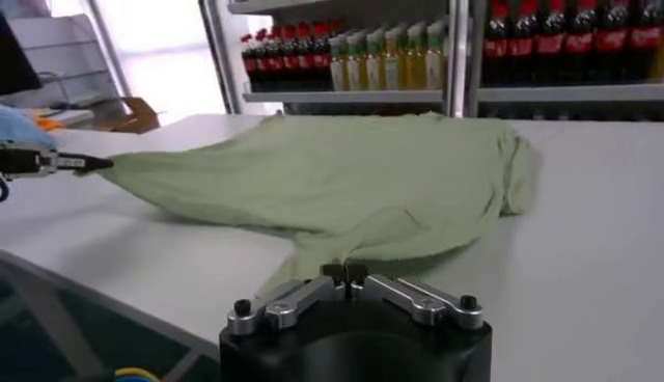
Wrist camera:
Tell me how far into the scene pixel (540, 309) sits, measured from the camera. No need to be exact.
around 11 inches
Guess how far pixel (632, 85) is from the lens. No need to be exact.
around 36 inches
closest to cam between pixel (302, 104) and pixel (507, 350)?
pixel (507, 350)
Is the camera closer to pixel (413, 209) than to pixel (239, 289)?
no
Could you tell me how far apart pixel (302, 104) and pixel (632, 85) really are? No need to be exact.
around 48 inches
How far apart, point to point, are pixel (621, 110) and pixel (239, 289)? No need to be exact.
around 53 inches
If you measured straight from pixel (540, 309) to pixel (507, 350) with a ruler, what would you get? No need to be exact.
around 2 inches
